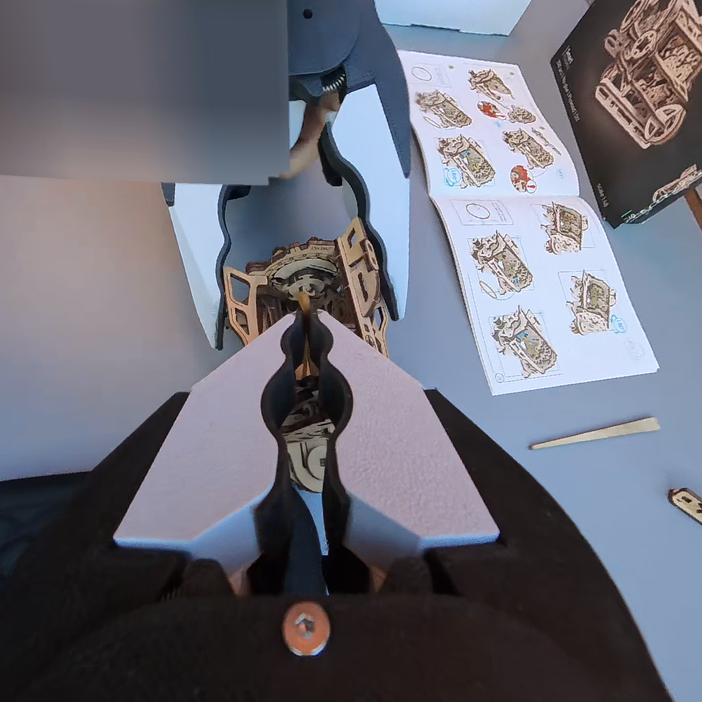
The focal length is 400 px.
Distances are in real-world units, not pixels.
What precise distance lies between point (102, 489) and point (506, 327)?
0.858ft

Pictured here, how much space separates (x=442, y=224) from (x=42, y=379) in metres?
0.27

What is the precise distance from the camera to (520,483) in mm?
77

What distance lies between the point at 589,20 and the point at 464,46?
0.10 meters

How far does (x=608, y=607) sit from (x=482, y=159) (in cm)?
32.7

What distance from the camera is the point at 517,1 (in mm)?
377

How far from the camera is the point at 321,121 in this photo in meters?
0.20

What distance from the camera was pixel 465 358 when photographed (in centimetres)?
26.4

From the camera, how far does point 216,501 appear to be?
0.224 feet

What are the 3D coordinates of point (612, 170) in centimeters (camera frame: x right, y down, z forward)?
(20.9, -14.7, 34.8)

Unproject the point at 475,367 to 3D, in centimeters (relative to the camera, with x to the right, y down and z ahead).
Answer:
(7.7, 1.0, 26.4)

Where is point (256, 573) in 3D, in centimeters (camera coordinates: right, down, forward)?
(-4.1, 9.6, 16.9)

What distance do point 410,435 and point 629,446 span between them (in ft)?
0.85

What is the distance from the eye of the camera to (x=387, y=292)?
19.3 cm

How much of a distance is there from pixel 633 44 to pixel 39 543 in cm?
46.6

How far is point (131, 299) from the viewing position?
207 millimetres

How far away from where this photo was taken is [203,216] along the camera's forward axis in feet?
0.53

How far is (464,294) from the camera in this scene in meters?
0.28
